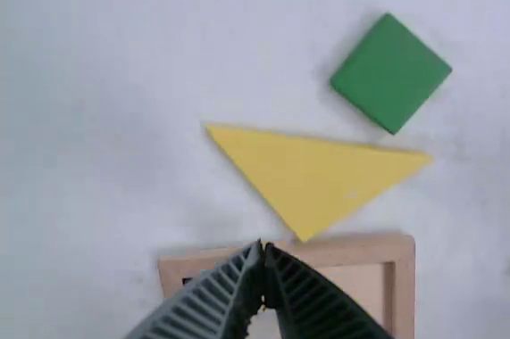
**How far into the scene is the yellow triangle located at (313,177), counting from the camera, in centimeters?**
The depth is 16.8 centimeters.

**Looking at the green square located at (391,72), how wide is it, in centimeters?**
Somewhere near 3.5 centimeters.

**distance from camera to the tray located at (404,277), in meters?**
0.186 meters, roughly.

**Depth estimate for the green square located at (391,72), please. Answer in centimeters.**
I'd say 15.6 centimeters.

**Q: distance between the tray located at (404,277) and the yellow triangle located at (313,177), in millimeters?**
Roughly 65 millimeters in a straight line.

